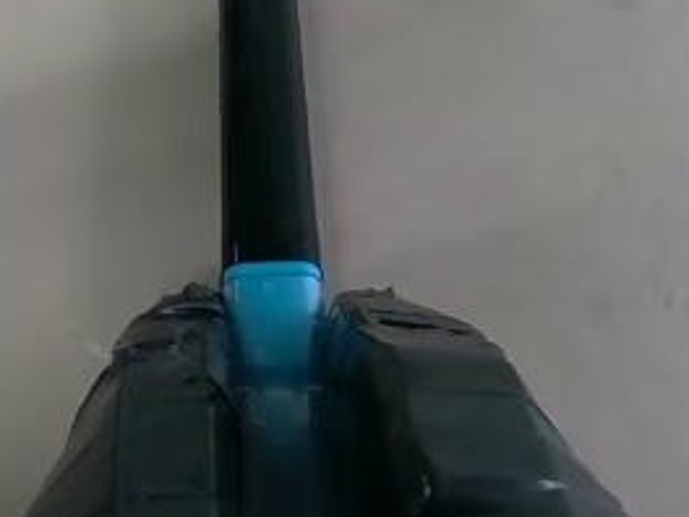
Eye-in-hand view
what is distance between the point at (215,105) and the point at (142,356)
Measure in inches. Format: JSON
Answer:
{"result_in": 1.7}
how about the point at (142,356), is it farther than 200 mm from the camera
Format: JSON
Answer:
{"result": false}
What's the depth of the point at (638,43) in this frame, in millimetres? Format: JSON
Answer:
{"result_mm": 125}
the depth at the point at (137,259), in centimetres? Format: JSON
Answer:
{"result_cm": 10.4}
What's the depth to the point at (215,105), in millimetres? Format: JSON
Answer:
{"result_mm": 116}
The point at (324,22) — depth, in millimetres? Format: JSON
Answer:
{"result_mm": 123}
